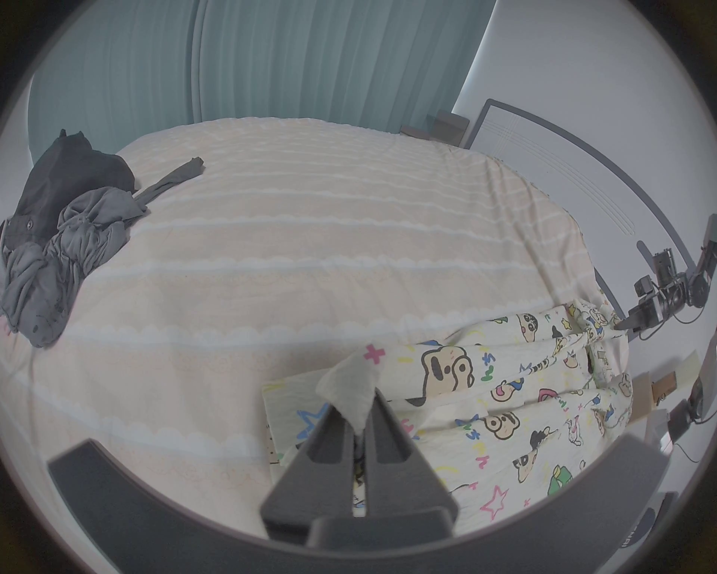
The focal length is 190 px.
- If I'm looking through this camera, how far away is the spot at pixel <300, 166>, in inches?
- 13.6 inches.
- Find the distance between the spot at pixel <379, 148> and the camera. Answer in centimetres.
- 57.0 centimetres.
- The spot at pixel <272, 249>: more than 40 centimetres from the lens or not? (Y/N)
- N.
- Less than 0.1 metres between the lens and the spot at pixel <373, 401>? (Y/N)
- Y.
